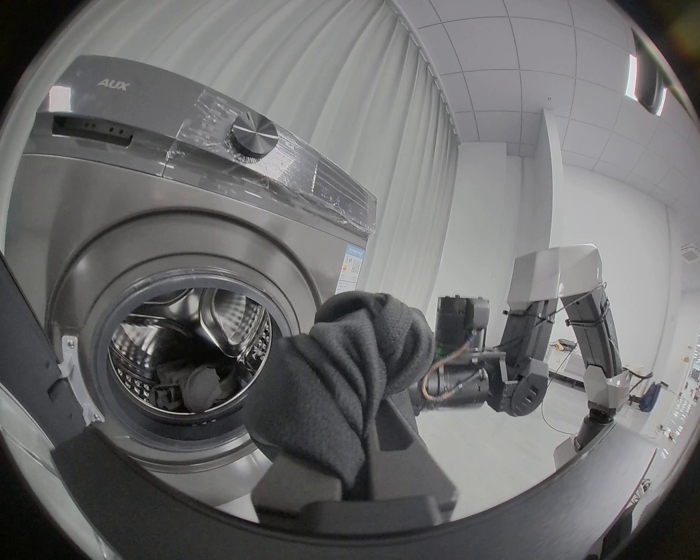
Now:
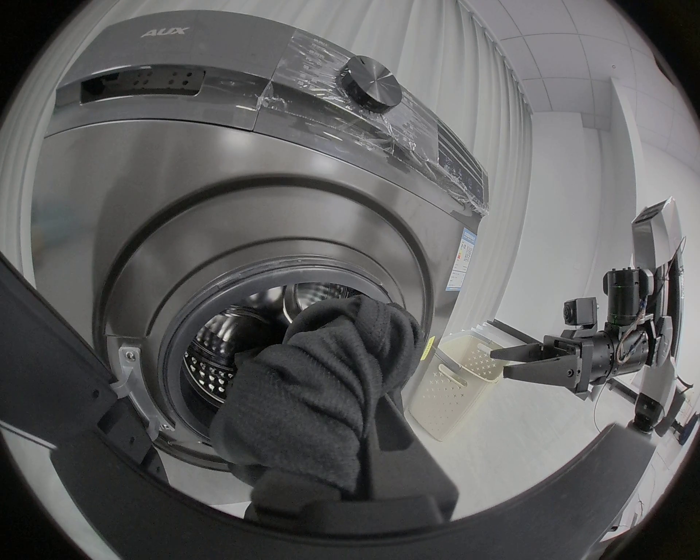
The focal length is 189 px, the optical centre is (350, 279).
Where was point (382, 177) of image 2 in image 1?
[257, 206]
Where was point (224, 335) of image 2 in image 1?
[148, 348]
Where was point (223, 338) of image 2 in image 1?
[147, 351]
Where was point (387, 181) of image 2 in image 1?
[261, 209]
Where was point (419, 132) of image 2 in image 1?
[297, 170]
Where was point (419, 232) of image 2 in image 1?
[297, 248]
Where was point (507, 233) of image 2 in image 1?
[427, 250]
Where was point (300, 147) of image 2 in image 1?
[194, 188]
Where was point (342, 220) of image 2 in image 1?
[227, 240]
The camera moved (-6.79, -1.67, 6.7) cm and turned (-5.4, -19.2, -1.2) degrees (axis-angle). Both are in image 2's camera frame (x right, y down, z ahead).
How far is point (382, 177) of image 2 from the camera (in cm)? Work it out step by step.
Same point in image 1: (257, 206)
Lens distortion: too large to triangulate
Estimated depth ≈ 16.6 cm
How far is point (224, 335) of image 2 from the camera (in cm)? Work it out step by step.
Same point in image 1: (148, 348)
Lens distortion: too large to triangulate
Estimated depth ≈ 42.9 cm
